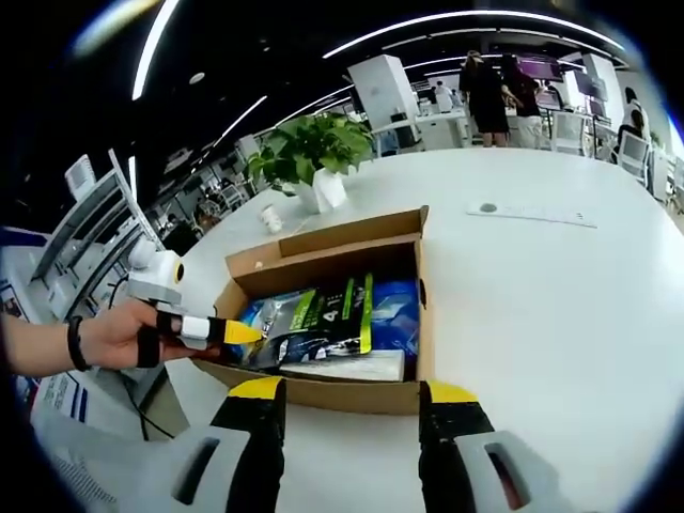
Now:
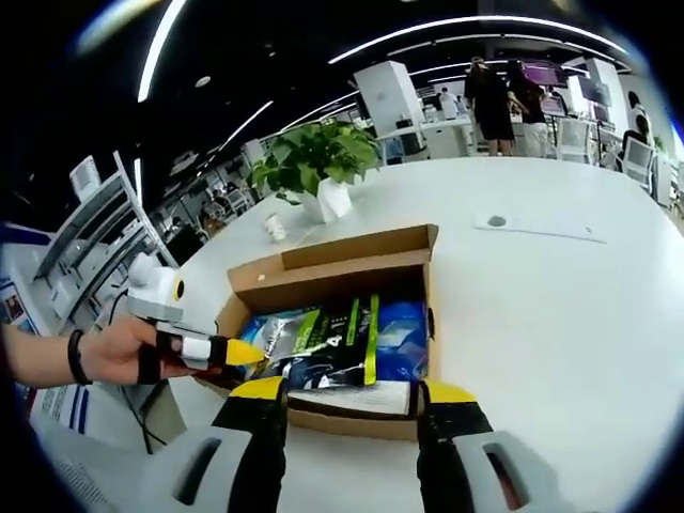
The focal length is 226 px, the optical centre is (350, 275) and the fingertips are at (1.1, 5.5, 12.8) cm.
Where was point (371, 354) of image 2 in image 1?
[366, 327]
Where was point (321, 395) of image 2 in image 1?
[317, 367]
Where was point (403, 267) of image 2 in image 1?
[395, 245]
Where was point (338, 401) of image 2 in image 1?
[335, 371]
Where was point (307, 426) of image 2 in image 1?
[305, 403]
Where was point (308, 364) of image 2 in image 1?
[304, 340]
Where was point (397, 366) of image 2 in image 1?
[391, 338]
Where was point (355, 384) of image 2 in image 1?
[351, 354]
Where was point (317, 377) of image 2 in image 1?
[314, 350]
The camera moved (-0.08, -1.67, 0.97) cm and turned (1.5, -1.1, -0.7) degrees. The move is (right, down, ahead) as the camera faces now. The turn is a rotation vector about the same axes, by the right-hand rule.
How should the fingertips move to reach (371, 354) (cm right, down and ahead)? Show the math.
Same point in image 1: (366, 327)
Lens distortion: too large to triangulate
Depth by eye ~ 18.6 cm
Right of the camera ~ 1.8 cm
Down from the camera ~ 6.9 cm
Offset = (right, down, depth) - fingertips = (1.8, 6.9, 18.6) - (1.1, 5.5, 12.8) = (0.7, 1.4, 5.8) cm
Would the fingertips close on that exact spot? no
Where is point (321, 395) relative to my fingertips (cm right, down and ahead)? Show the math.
Same point in image 1: (317, 367)
Lens distortion: too large to triangulate
Depth by eye ~ 16.5 cm
Right of the camera ~ -2.4 cm
Down from the camera ~ 9.9 cm
Offset = (right, down, depth) - fingertips = (-2.4, 9.9, 16.5) - (1.1, 5.5, 12.8) = (-3.5, 4.4, 3.7) cm
Would the fingertips close on that exact spot? no
